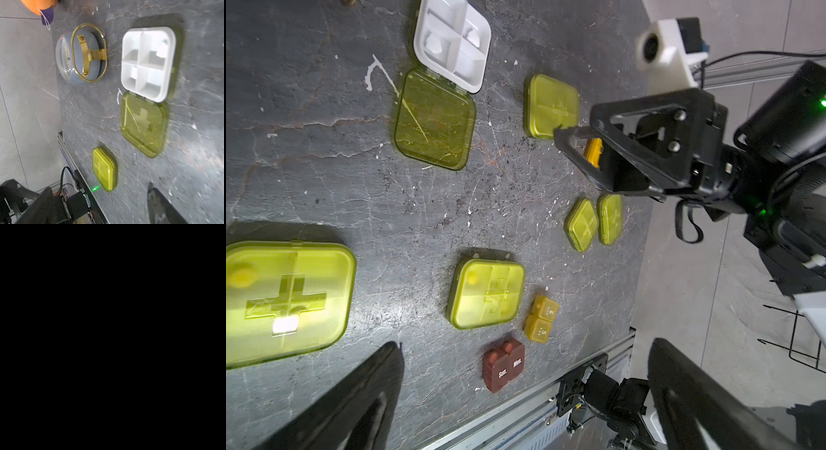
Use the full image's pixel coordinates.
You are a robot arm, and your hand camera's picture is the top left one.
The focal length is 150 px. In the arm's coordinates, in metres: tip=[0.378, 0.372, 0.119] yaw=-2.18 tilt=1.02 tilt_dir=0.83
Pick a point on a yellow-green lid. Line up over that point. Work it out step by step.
Yellow-green lid: pixel (143, 126)
Spot straight below the gripper: (196, 143)
Gap right in the picture ≈ -0.060 m
Gap up in the picture ≈ -0.005 m (measured in the arm's xy plane; from this camera angle, the point appears above the landing spot)
Picture right, in the arm's axes = (cos(yaw), sin(yaw)) = (cos(-2.18), sin(-2.18)) = (-0.572, -0.820)
Picture up, in the arm's axes = (-sin(yaw), cos(yaw)) = (0.820, -0.572)
Move = gap right * picture right + gap up * picture up = -0.060 * (-0.572, -0.820) + (-0.005) * (0.820, -0.572) = (0.030, 0.052) m
Target = tip + move = (0.378, 0.372) + (0.030, 0.052) = (0.408, 0.424) m
Distance to move = sqrt(0.030^2 + 0.052^2) = 0.060 m
Lined up already (within 0.02 m)? 0.060 >= 0.02, so no
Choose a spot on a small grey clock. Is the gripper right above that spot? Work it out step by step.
Small grey clock: pixel (82, 54)
Spot straight below the gripper: (196, 143)
Gap right in the picture ≈ -0.161 m
Gap up in the picture ≈ 0.075 m
Picture right, in the arm's axes = (cos(yaw), sin(yaw)) = (cos(-2.18), sin(-2.18)) = (-0.572, -0.820)
Picture up, in the arm's axes = (-sin(yaw), cos(yaw)) = (0.820, -0.572)
Move = gap right * picture right + gap up * picture up = -0.161 * (-0.572, -0.820) + 0.075 * (0.820, -0.572) = (0.154, 0.089) m
Target = tip + move = (0.378, 0.372) + (0.154, 0.089) = (0.532, 0.461) m
Distance to move = sqrt(0.154^2 + 0.089^2) = 0.178 m
Lined up (within 0.02 m)? 0.178 >= 0.02, so no
